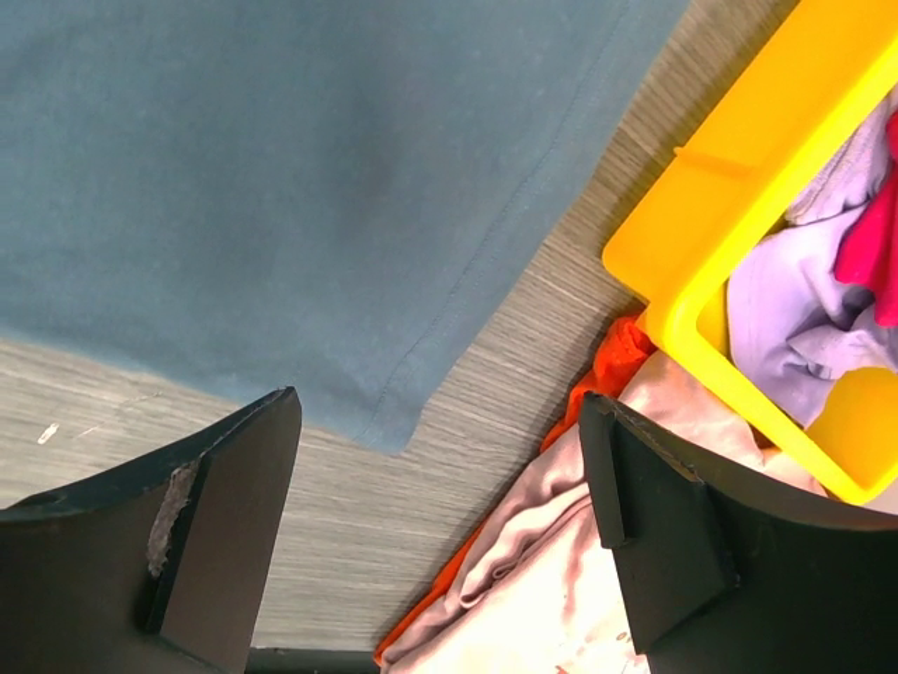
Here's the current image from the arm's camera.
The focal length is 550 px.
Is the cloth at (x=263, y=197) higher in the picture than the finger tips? yep
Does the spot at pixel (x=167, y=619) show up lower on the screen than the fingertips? yep
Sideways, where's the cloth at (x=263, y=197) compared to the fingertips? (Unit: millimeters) left by 56 mm
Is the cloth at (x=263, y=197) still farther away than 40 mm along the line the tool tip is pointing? yep
